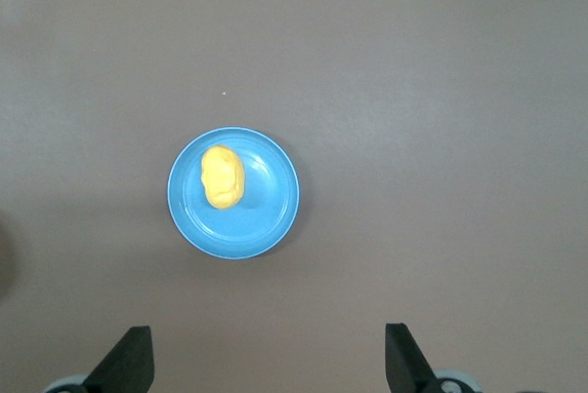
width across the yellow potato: 6.1 cm
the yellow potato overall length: 9.0 cm
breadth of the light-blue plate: 19.7 cm
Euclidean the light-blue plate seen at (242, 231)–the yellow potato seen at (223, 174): 10.3 cm
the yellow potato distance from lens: 55.9 cm
